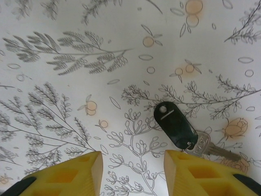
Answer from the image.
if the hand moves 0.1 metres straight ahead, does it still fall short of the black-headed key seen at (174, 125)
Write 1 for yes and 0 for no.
0
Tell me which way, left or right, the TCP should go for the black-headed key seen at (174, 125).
right
